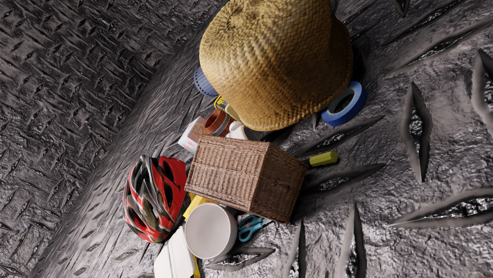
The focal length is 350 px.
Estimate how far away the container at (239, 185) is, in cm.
63.7
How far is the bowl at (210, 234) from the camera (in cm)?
69.5
